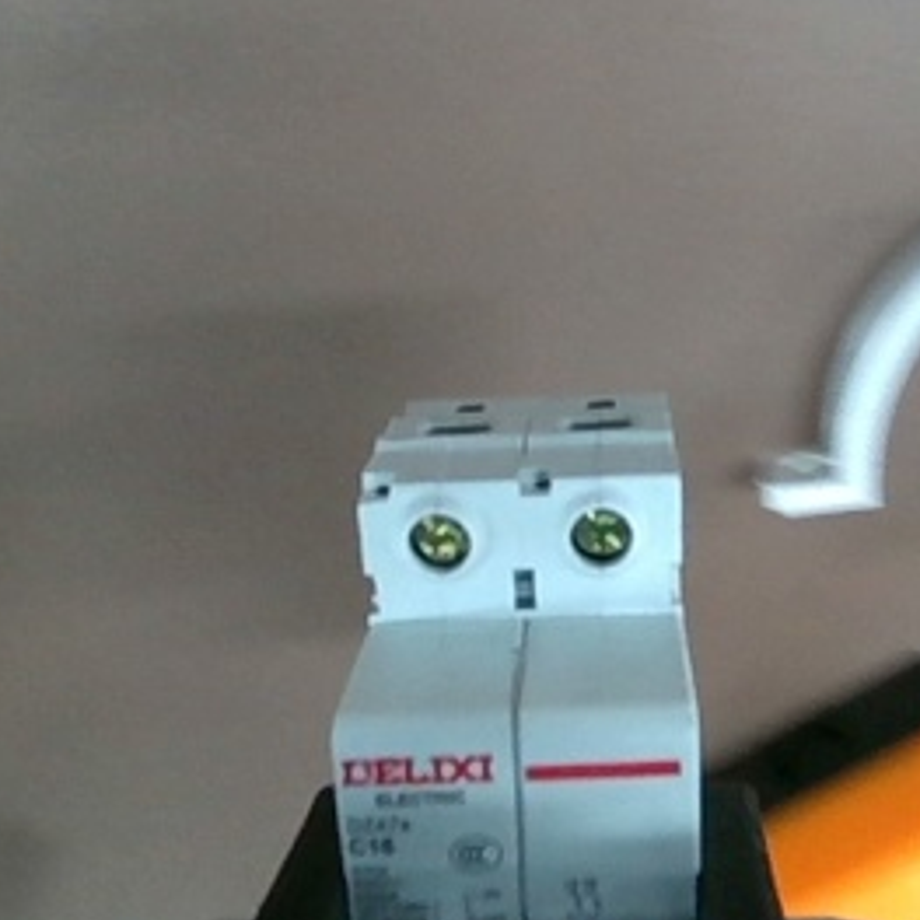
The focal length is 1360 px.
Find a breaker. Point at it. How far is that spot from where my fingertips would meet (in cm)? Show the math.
Where the fingertips would meet: at (535, 855), depth ≈ 16.4 cm
Breaker: at (519, 722), depth ≈ 13.5 cm
Ahead = object depth − fingertip depth = 13.5 − 16.4 = -2.9 cm
Right of the fingertips ≈ 0.0 cm
Down from the fingertips ≈ -2.4 cm
Distance = √(ahead² + right² + down²) = √((-2.9)² + 0.0² + (-2.4)²) = 3.8 cm
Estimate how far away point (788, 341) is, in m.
0.30
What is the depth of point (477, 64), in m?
0.28
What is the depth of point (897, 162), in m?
0.28
